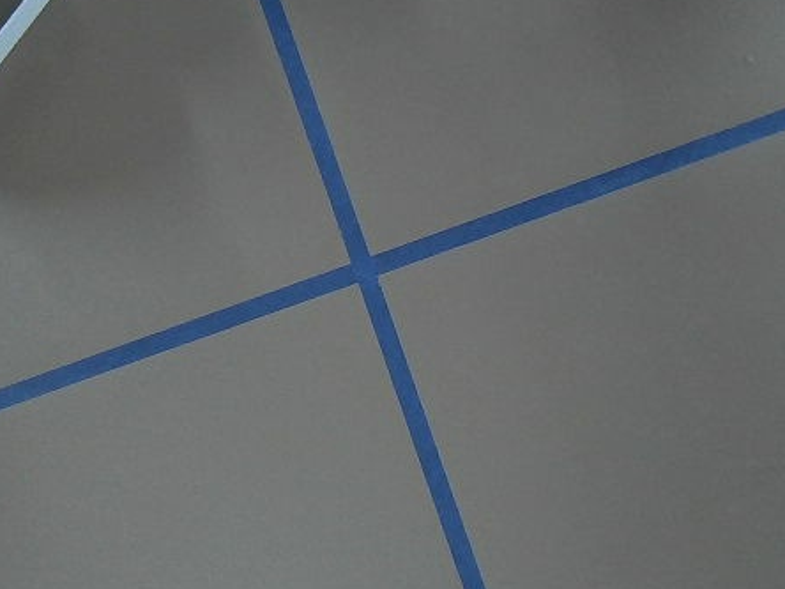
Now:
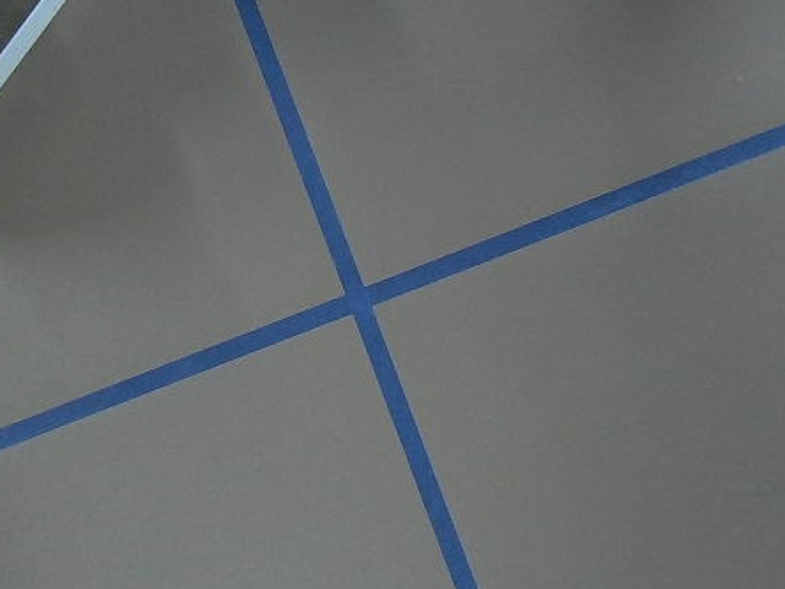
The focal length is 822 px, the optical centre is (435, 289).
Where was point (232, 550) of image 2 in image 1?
[233, 513]
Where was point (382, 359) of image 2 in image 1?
[386, 329]
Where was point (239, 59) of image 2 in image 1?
[251, 25]
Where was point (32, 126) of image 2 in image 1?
[44, 87]
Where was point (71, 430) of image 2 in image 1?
[77, 390]
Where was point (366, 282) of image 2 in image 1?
[373, 251]
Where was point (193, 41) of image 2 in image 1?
[206, 6]
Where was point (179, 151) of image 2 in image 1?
[189, 115]
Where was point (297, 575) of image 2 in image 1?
[297, 539]
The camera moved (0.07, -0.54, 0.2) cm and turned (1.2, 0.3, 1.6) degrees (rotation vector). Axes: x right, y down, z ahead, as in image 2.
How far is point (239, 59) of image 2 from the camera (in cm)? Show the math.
Same point in image 1: (251, 25)
Lens distortion: small
With the camera's turn undone = (251, 25) rotated by (-1.2, -0.3, -1.6) degrees = (241, 49)
Parallax in y = 49 - 59 = -10 px
Pixels from centre = 49 - 289 = -240 px
Depth = (focal length * move down - pixels from centre * move ahead) / parallax = (822 * (-0.54) - (-240) * 0.2) / (-10) = (-443.88 - (-48)) / (-10) = -395.88 / (-10) = 39.6 cm
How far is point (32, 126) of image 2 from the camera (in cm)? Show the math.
Same point in image 1: (44, 87)
Lens distortion: small
With the camera's turn undone = (44, 87) rotated by (-1.2, -0.3, -1.6) degrees = (35, 116)
Parallax in y = 116 - 126 = -10 px
Pixels from centre = 116 - 289 = -173 px
Depth = (focal length * move down - pixels from centre * move ahead) / parallax = (822 * (-0.54) - (-173) * 0.2) / (-10) = (-443.88 - (-34.6)) / (-10) = -409.28 / (-10) = 40.9 cm
